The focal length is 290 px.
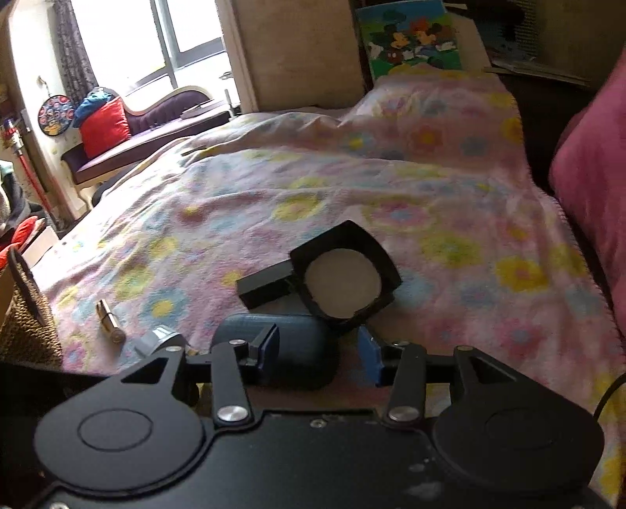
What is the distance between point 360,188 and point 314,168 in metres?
0.118

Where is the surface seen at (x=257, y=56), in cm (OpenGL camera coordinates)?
(-18.7, 59.7, -70.1)

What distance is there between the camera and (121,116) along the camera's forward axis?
1622mm

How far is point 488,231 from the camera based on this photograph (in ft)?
0.834

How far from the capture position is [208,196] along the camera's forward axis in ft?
1.398

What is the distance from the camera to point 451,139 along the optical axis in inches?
16.27

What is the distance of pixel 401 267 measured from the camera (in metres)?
0.233

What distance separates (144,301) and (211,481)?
29.6 centimetres

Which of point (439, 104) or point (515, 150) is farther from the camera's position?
point (439, 104)

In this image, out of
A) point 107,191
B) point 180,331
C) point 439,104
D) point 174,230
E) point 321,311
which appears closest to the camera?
point 321,311

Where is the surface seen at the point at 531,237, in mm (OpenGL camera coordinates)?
(214, 21, -240)

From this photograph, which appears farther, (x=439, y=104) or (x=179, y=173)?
(x=179, y=173)

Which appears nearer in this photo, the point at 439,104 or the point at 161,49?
the point at 439,104

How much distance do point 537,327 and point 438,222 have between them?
141 millimetres

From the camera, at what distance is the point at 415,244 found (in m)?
0.251

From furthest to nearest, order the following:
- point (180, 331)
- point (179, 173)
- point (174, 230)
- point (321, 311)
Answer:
point (179, 173)
point (174, 230)
point (180, 331)
point (321, 311)

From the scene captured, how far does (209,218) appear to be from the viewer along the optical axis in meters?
0.364

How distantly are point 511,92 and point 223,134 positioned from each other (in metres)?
0.674

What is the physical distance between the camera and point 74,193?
173.3 centimetres

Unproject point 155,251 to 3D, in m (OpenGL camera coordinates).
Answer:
(-0.221, 0.009, -0.347)

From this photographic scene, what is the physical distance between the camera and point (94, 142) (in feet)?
5.137

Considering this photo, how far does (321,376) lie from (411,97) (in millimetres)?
478

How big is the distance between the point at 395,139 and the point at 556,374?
42.2 cm
